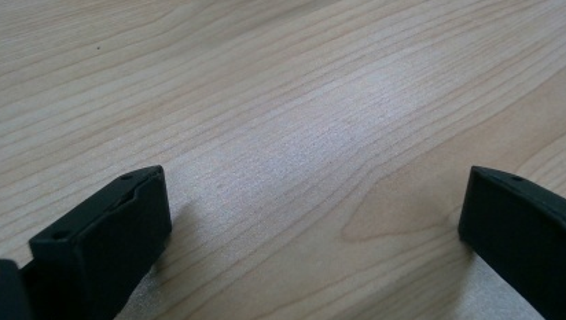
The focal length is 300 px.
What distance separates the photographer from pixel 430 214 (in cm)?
9.8

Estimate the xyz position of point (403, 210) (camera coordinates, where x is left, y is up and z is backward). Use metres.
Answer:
(-0.040, -0.017, -0.099)

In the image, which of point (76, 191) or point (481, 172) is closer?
point (481, 172)

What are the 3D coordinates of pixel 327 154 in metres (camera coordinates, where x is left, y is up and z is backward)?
(-0.016, 0.002, -0.109)

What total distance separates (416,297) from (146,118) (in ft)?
0.369

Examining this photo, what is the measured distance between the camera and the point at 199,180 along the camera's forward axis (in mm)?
104

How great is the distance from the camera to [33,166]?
0.351ft

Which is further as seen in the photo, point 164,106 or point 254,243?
point 164,106

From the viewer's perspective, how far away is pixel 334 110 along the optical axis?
4.60 inches

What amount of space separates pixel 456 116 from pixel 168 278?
0.118 m

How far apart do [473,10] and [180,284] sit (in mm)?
174

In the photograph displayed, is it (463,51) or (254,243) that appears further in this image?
(463,51)

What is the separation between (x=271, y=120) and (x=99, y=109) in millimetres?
68

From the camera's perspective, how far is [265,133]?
0.369 feet

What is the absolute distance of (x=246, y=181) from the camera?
10.4 centimetres

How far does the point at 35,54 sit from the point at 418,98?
166 millimetres

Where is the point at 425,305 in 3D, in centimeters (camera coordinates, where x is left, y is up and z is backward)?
(-4.2, -4.3, -8.7)

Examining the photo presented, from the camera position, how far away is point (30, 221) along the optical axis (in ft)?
0.323

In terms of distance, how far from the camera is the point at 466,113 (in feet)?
0.382

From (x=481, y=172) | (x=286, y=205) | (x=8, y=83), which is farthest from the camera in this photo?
(x=8, y=83)

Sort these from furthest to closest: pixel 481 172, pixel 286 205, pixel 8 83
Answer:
1. pixel 8 83
2. pixel 286 205
3. pixel 481 172

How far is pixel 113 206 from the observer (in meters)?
0.065

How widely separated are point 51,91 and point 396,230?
0.144 m
